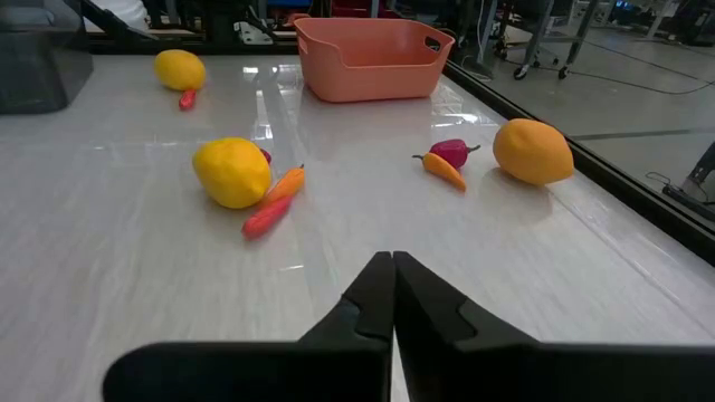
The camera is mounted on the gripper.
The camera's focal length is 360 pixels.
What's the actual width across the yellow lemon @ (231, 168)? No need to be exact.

Around 50 millimetres

